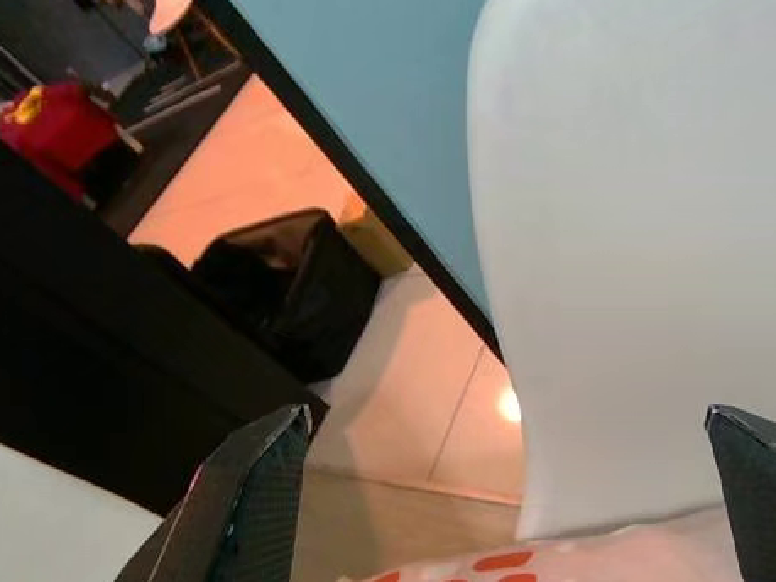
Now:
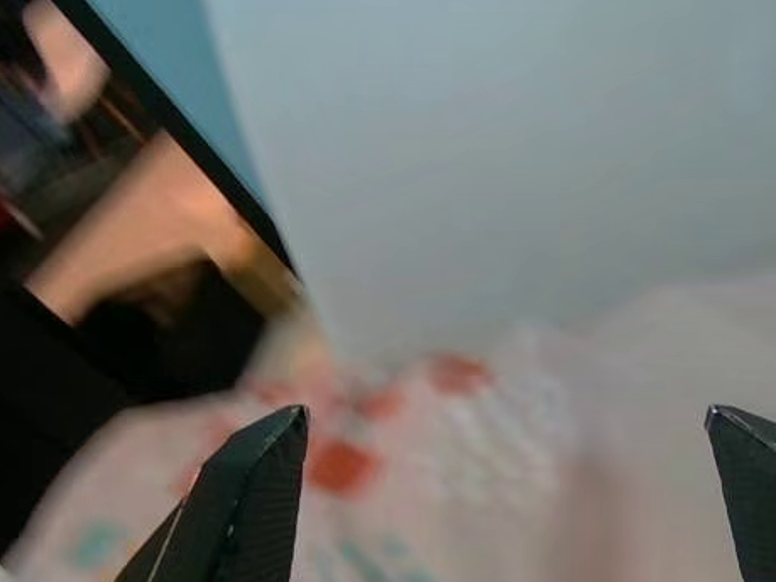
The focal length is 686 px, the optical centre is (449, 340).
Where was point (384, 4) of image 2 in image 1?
[619, 211]
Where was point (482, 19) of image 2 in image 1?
[711, 240]
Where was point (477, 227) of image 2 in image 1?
[676, 385]
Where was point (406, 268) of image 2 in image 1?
[604, 400]
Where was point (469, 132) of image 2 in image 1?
[682, 317]
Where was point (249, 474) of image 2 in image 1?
on the gripper
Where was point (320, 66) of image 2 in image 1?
[551, 246]
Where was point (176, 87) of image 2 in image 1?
[382, 186]
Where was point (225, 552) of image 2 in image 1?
on the gripper
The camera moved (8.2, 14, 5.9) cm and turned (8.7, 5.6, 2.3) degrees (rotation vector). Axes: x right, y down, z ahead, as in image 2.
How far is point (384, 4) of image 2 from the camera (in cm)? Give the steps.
In image 1: (619, 211)
Lens distortion: small
Without the rotation = (619, 211) rotated by (-8.7, -5.6, -2.3) degrees = (544, 313)
Parallax in y = 313 − 4 = 309 px
Pixels from centre = 313 − 340 = -27 px
Depth = (focal length × move down − pixels from centre × move ahead) ÷ parallax = (686 × 14 − (-27) × 5.9) ÷ 309 = (9604 − (-159.3)) ÷ 309 = 9763.3 ÷ 309 = 31.6 cm
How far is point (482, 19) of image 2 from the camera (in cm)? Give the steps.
In image 1: (711, 240)
Lens distortion: small
Without the rotation = (711, 240) rotated by (-8.7, -5.6, -2.3) degrees = (632, 338)
Parallax in y = 338 − 19 = 319 px
Pixels from centre = 338 − 340 = -2 px
Depth = (focal length × move down − pixels from centre × move ahead) ÷ parallax = (686 × 14 − (-2) × 5.9) ÷ 319 = (9604 − (-11.8)) ÷ 319 = 9615.8 ÷ 319 = 30.1 cm
